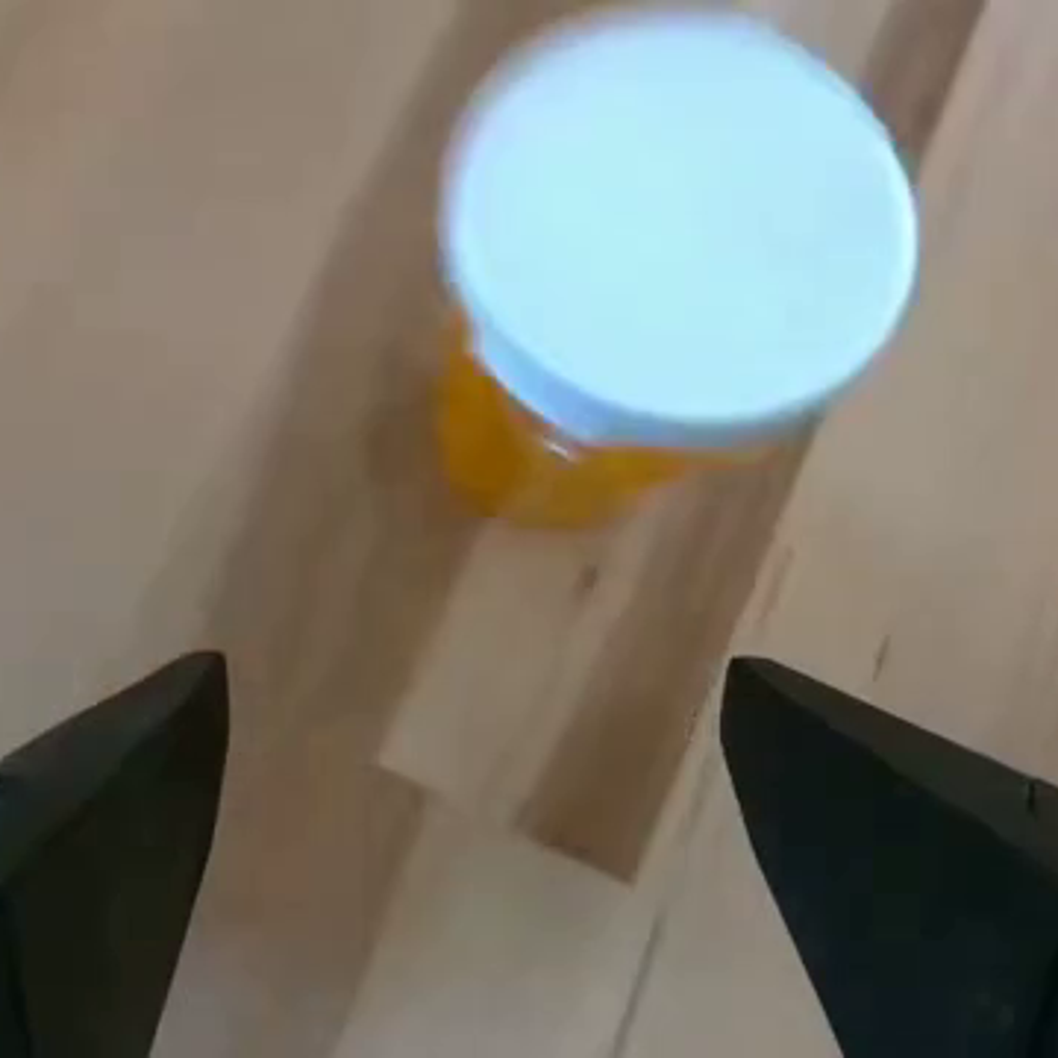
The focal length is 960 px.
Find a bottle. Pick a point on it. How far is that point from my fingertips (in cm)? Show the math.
Where the fingertips would meet: pixel (497, 704), depth ≈ 11.0 cm
Bottle: pixel (680, 218), depth ≈ 8.9 cm
Ahead = object depth − fingertip depth = 8.9 − 11.0 = -2.1 cm
Right of the fingertips ≈ 1.5 cm
Down from the fingertips ≈ -4.9 cm
Total distance = √(ahead² + right² + down²) = √((-2.1)² + 1.5² + (-4.9)²) = 5.5 cm
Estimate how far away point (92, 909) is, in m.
0.068
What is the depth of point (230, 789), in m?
0.148
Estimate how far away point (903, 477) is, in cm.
16.2
